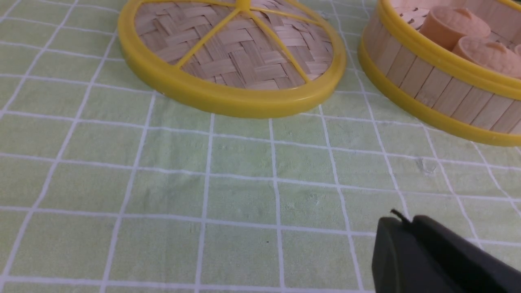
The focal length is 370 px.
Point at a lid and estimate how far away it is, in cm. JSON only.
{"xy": [244, 60], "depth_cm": 30.3}
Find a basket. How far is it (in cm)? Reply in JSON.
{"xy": [431, 88], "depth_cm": 32.6}
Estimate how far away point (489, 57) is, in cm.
30.9
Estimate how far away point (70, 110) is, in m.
0.26
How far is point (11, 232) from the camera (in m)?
0.19
